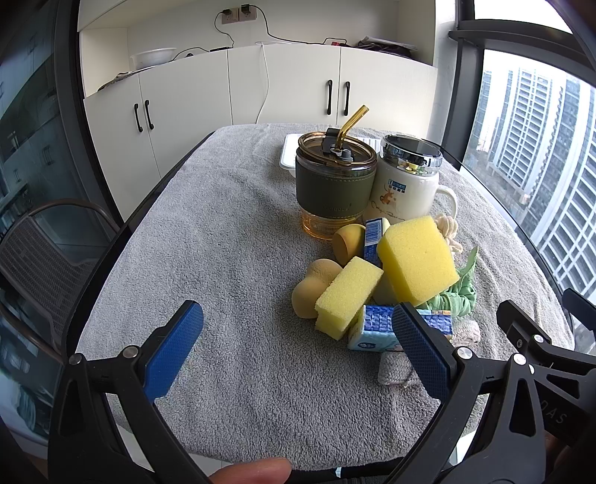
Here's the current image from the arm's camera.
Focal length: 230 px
(1) please estimate depth for the spot at pixel (292,383)
In cm, please.
Solution: 15.3 centimetres.
(2) please estimate depth for the spot at pixel (314,324)
In cm, please.
Solution: 19.3 centimetres.
(3) please estimate depth for the spot at pixel (466,318)
In cm, please.
Solution: 18.6 centimetres.
(4) please estimate depth for the spot at pixel (422,248)
In cm, please.
Solution: 16.2 centimetres.
